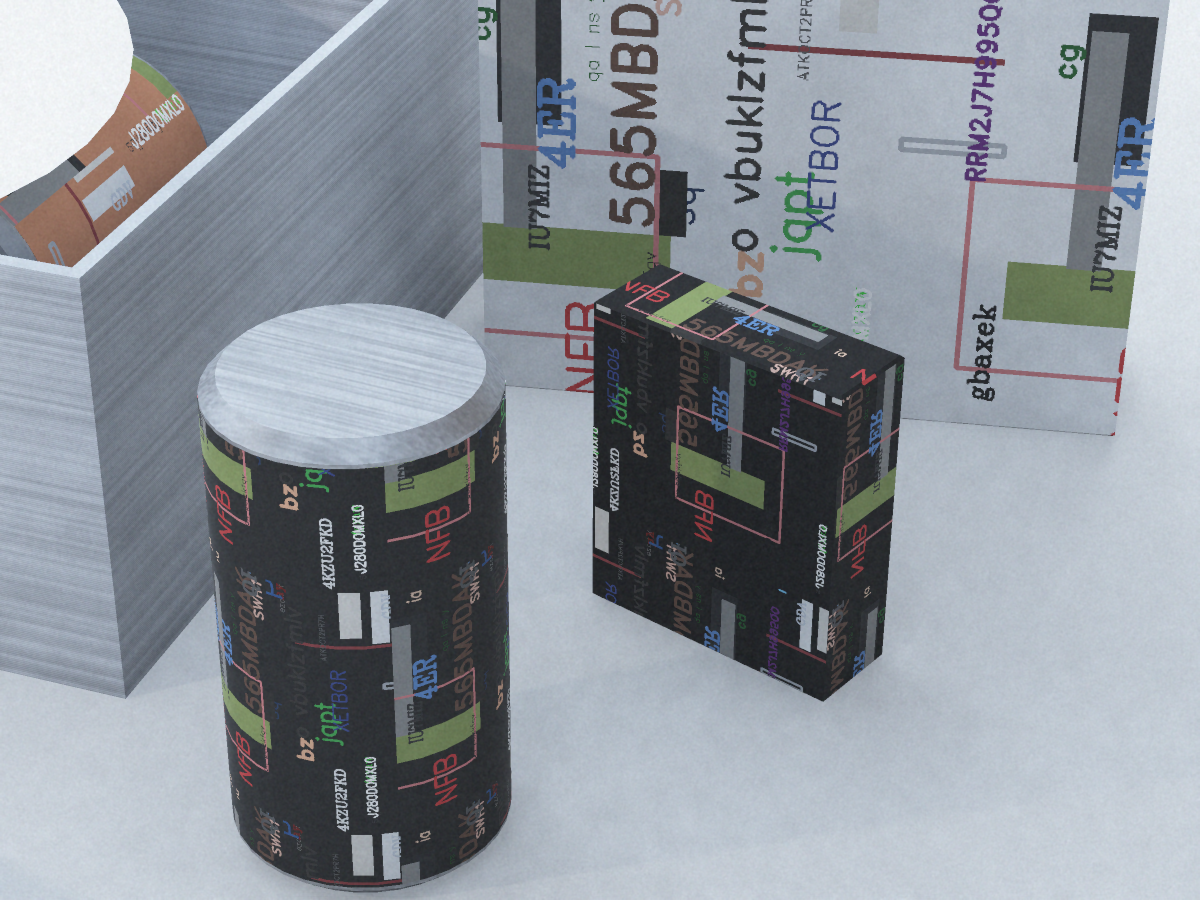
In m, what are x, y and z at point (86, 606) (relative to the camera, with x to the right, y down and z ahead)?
(-0.127, 0.039, 0.655)

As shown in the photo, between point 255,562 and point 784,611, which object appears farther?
point 784,611

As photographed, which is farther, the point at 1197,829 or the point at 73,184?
the point at 73,184

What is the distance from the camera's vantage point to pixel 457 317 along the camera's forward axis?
83.8 cm

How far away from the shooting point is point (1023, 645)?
2.259 feet

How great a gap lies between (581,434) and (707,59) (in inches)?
4.65

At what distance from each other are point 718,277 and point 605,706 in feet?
0.522

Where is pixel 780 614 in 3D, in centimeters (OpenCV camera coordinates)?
(4.5, 4.1, 66.3)

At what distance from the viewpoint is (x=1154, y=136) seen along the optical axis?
0.957m

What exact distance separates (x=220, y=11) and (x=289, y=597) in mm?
352

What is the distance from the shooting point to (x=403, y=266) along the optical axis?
31.30 inches

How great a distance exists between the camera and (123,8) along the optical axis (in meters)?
0.872

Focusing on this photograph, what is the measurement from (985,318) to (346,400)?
0.268 m

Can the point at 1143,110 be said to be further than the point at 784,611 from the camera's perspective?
Yes

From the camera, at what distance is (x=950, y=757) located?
25.52 inches

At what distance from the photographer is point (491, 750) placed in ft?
1.969

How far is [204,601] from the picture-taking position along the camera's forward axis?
70.1 cm
